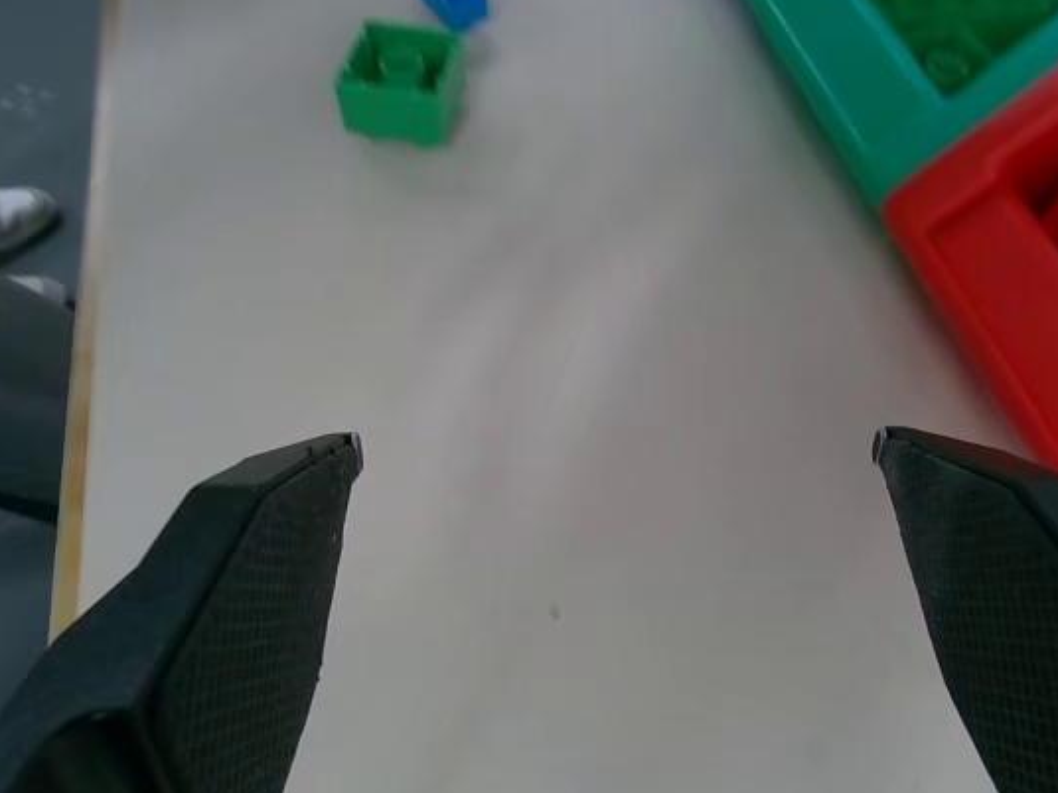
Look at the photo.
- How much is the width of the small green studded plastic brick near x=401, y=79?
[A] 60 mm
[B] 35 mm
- B
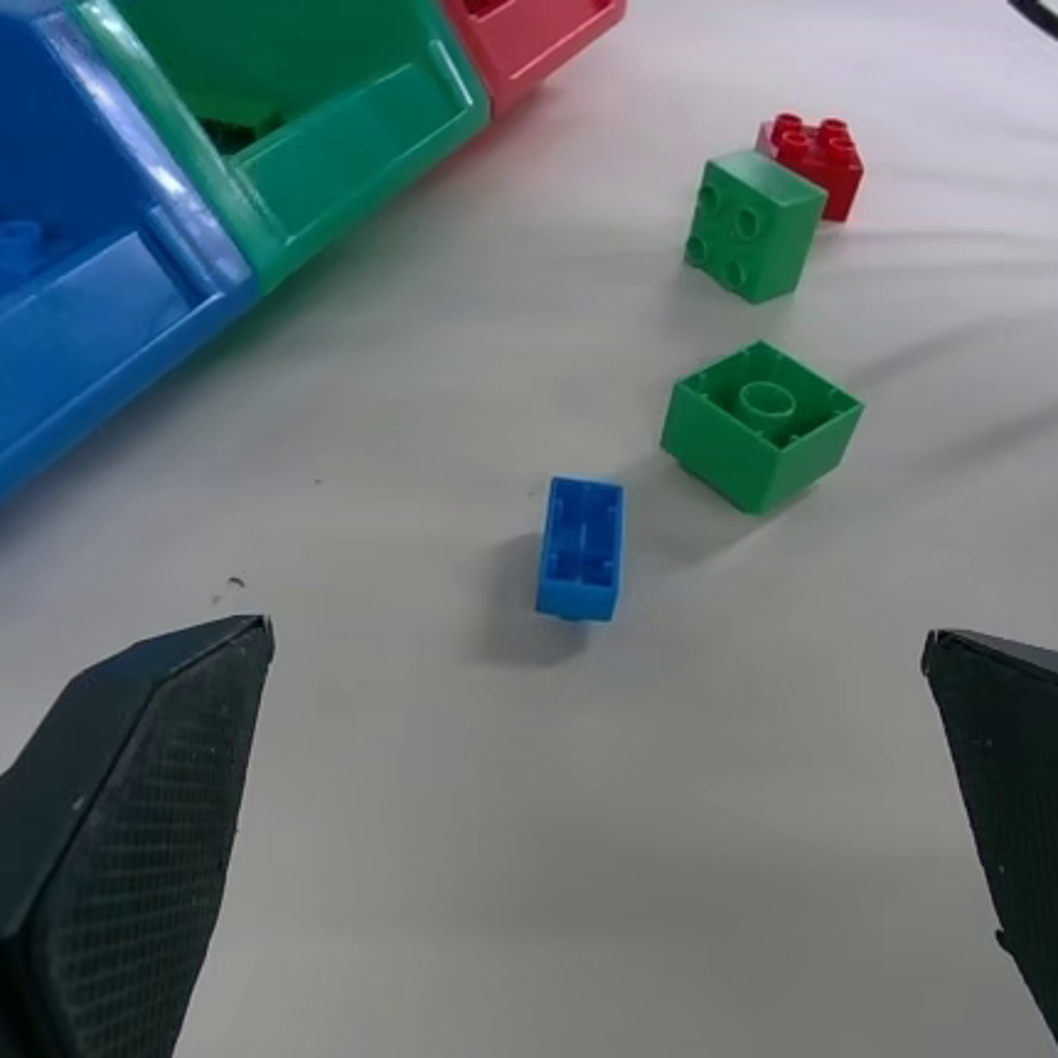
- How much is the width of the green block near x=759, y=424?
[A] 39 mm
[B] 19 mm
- A
